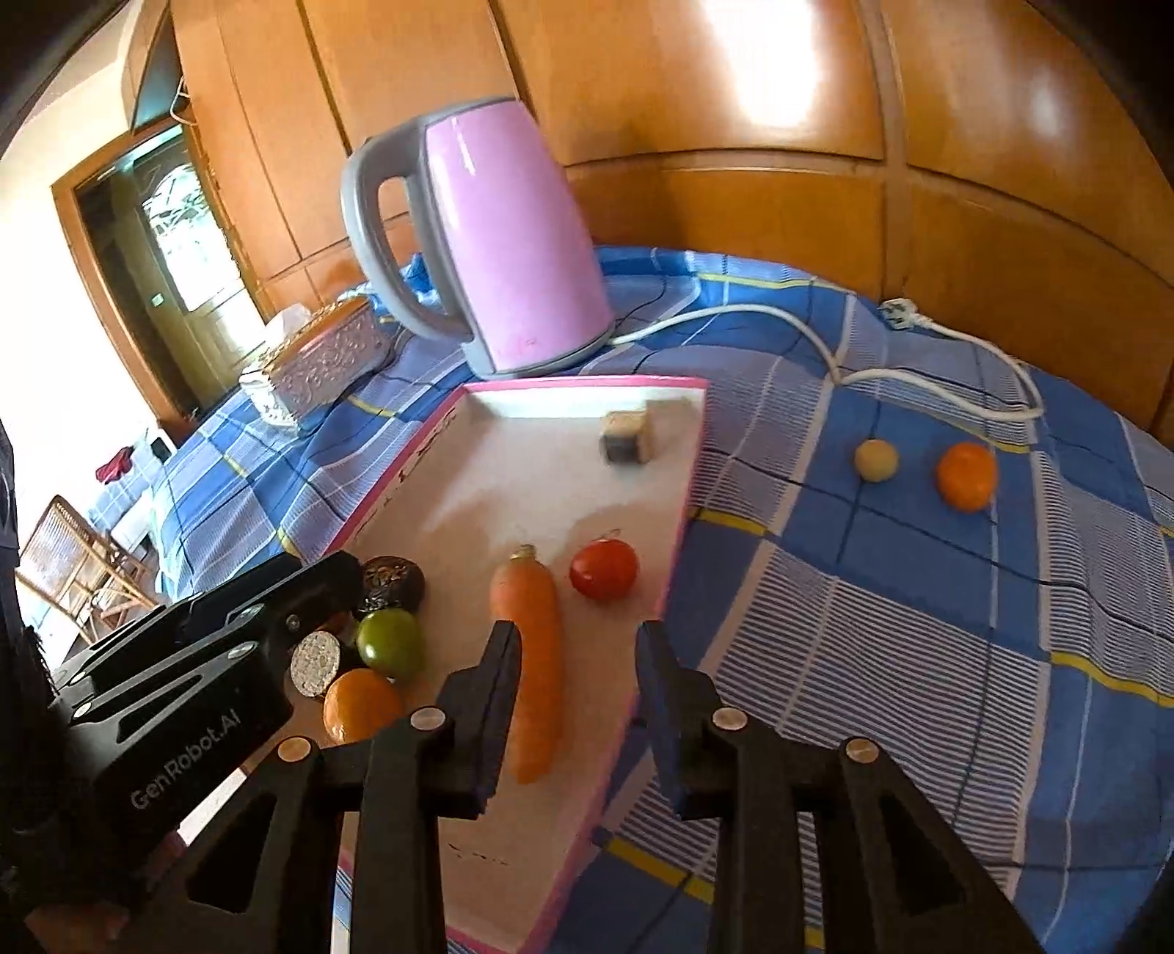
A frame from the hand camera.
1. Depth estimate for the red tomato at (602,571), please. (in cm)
19.3 cm
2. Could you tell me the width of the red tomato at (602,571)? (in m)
0.030 m
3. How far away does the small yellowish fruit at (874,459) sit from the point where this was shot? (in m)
0.213 m
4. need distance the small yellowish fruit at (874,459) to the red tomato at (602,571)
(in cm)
16.7 cm
